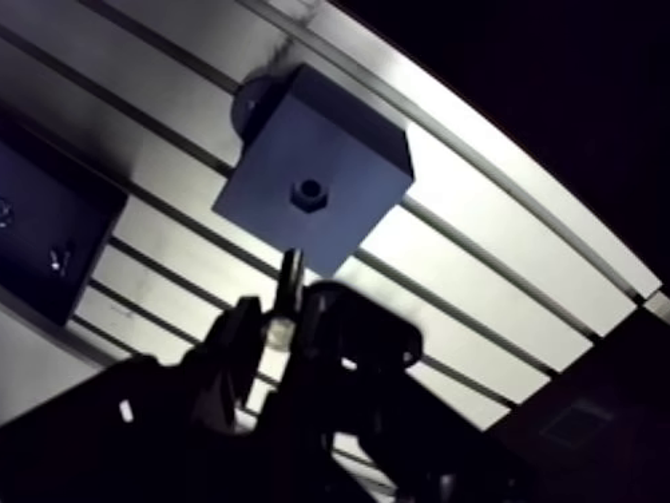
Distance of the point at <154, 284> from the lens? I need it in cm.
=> 37.7 cm from the camera.
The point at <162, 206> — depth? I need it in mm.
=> 346 mm, roughly.
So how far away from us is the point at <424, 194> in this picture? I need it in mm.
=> It's about 322 mm away.
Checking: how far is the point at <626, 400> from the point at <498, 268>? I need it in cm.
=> About 191.4 cm.
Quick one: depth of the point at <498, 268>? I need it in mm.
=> About 358 mm.
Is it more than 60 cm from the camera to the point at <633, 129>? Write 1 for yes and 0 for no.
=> 1
